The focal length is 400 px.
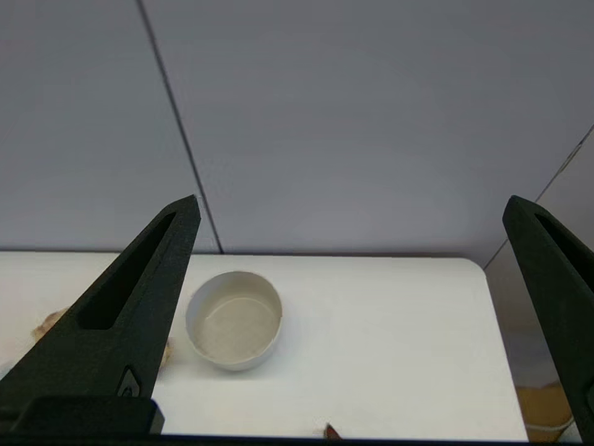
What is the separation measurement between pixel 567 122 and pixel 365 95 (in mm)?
205

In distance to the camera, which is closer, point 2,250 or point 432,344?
point 432,344

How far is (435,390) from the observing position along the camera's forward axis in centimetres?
46.8

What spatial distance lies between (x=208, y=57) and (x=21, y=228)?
0.388m

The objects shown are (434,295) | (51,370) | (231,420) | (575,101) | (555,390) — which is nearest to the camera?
(51,370)

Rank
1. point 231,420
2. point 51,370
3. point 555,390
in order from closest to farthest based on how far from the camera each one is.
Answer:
point 51,370, point 231,420, point 555,390

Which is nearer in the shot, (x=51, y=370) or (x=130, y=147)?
(x=51, y=370)

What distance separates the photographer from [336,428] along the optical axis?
0.443m

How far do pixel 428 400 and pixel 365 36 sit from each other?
39.9 centimetres

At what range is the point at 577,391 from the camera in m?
0.086

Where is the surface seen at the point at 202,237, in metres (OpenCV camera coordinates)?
(-0.127, 0.020, 0.547)

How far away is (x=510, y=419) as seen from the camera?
447 mm

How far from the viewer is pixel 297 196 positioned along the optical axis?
479 millimetres

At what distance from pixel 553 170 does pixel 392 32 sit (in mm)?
261

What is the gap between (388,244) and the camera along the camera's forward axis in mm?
565

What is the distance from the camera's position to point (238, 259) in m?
0.575

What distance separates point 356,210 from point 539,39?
25.9cm

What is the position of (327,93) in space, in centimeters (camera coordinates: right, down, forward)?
(2.8, -11.7, 36.1)

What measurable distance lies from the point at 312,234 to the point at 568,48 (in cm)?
34.3

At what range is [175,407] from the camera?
460mm

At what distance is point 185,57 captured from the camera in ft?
1.112

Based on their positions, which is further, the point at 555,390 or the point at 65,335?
the point at 555,390

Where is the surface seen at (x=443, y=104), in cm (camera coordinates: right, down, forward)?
(13.7, -11.1, 36.8)
